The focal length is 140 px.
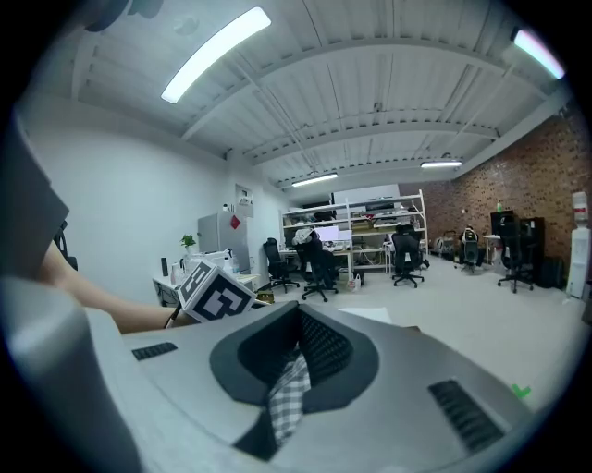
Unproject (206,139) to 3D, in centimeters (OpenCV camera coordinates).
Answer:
(-158.1, -164.8, 183.8)

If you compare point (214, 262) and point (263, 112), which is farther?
point (263, 112)

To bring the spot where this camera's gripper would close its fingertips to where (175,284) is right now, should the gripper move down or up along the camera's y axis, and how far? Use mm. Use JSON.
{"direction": "down", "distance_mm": 366}

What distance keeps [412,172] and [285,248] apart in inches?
166.83

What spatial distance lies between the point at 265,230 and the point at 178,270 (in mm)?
2155

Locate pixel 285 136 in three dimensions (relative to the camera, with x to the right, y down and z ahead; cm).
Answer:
(-23.4, -173.1, 209.9)

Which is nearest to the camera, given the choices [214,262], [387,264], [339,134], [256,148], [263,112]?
[214,262]

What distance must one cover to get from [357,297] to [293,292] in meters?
1.19

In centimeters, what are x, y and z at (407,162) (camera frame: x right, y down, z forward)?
(283.4, -192.5, 281.5)

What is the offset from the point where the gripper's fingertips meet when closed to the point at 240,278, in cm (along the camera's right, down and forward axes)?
(-52.7, 33.7, 106.8)

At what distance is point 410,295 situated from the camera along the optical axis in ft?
5.73

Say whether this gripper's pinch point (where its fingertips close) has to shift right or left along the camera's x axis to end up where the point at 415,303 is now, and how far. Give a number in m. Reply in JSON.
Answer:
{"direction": "right", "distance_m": 1.666}

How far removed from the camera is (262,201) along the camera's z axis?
117.37 inches

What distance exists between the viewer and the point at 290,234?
12.587ft

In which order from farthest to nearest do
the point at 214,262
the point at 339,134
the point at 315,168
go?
the point at 315,168
the point at 339,134
the point at 214,262

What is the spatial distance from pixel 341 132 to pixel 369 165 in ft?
5.34

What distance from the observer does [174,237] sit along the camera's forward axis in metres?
1.44

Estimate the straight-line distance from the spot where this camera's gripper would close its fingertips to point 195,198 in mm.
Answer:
2310

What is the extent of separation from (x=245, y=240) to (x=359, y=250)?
2542mm

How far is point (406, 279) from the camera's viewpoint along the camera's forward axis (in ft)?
7.70

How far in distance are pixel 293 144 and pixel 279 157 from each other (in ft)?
1.21

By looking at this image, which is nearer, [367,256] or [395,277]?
[395,277]

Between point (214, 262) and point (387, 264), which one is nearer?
point (214, 262)

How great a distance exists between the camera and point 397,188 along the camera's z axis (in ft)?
15.02

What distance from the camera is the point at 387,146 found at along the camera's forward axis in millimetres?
2372

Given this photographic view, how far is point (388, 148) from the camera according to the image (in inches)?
96.08

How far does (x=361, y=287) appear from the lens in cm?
240.6
